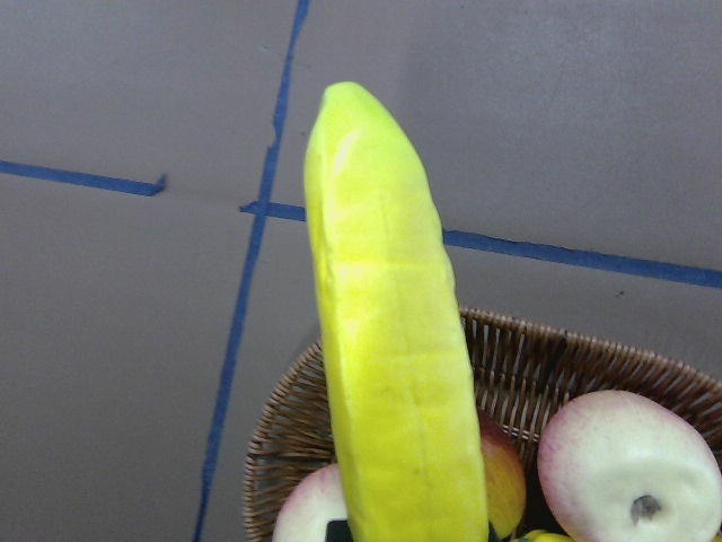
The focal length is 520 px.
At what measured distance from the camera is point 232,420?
14.52 inches

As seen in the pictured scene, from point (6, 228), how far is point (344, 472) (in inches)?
16.82

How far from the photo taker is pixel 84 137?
42.3 cm

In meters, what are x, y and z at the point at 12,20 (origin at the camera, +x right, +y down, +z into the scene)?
(-0.306, -0.218, 0.454)

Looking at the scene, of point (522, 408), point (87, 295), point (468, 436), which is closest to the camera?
point (468, 436)

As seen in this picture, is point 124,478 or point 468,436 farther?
point 124,478

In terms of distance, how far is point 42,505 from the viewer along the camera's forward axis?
1.322ft

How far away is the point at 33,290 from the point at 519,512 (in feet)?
1.299

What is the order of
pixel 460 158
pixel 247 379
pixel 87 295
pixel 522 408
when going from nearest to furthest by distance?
pixel 522 408 < pixel 460 158 < pixel 247 379 < pixel 87 295

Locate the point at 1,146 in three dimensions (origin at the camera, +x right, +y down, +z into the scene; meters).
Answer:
(-0.309, -0.105, 0.445)

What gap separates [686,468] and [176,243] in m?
0.344

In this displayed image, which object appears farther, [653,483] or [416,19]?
[416,19]

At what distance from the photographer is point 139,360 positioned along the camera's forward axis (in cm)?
39.2

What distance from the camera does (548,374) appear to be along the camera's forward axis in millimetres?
301

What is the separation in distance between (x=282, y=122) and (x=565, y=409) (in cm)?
26.6

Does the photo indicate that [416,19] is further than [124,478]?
No

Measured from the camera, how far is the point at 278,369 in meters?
0.364

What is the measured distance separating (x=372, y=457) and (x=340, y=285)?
1.72 inches

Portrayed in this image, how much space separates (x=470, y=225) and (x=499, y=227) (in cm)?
1.8

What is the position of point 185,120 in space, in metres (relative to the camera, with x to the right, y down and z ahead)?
(-0.136, -0.114, 0.401)

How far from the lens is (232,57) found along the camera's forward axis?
39.5cm

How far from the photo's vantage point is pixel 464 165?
0.344 m

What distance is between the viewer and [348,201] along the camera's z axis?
0.449 ft
